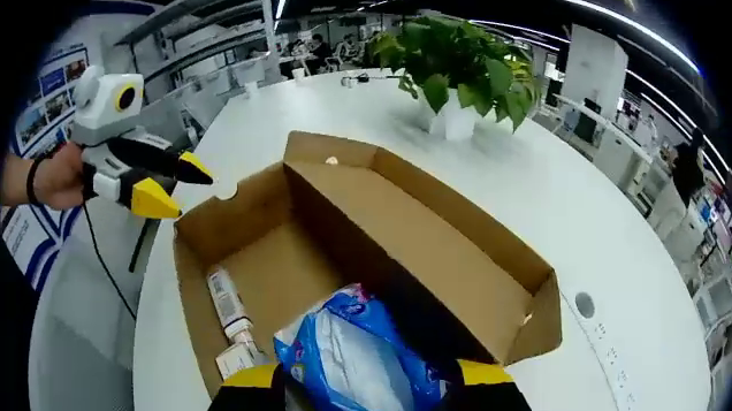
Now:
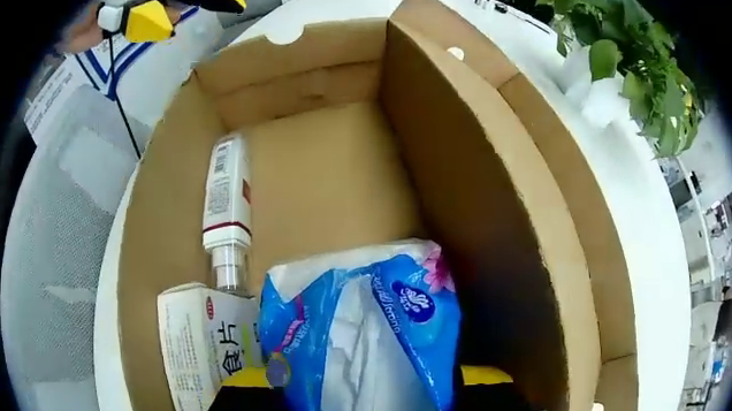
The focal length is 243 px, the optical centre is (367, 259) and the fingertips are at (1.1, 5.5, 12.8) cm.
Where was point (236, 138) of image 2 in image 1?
[220, 269]
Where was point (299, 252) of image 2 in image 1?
[285, 322]
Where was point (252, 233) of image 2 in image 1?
[252, 323]
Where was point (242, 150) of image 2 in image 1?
[227, 275]
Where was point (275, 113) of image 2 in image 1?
[238, 245]
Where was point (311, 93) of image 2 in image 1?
[255, 225]
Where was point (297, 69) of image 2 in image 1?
[242, 212]
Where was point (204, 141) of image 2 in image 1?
[200, 275]
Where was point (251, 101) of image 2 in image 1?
[219, 242]
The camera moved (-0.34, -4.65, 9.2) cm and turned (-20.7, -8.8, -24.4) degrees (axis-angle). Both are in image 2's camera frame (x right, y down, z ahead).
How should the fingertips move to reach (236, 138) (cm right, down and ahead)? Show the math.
In image 1: (220, 269)
Lens distortion: large, but it has little effect on this depth
Corrected for the turn = (220, 269) rotated by (20.7, 8.8, 24.4) degrees = (283, 127)
Disparity in x = 283 - 236 = 47 px
Pixels from centre = 283 - 367 = -84 px
Depth = (focal length · move right - pixels from centre · move ahead) / disparity = (243 · (-0.34) - (-84) · 9.2) / 47 = (-82.62 - (-772.8)) / 47 = 690.18 / 47 = 14.7 cm
Right of the camera ≈ -9.8 cm
Down from the camera ≈ -9.1 cm
From the fingertips = (right, down, depth) - fingertips = (-9.8, -9.1, 14.7) - (1.1, 5.5, 12.8) = (-10.9, -14.6, 1.9) cm
Between the fingers? no
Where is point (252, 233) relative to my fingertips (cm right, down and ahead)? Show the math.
In image 1: (252, 323)
Lens distortion: too large to triangulate
Estimated depth ≈ 15.3 cm
Right of the camera ≈ -7.9 cm
Down from the camera ≈ -1.8 cm
From the fingertips = (right, down, depth) - fingertips = (-7.9, -1.8, 15.3) - (1.1, 5.5, 12.8) = (-9.0, -7.3, 2.5) cm
Between the fingers? no
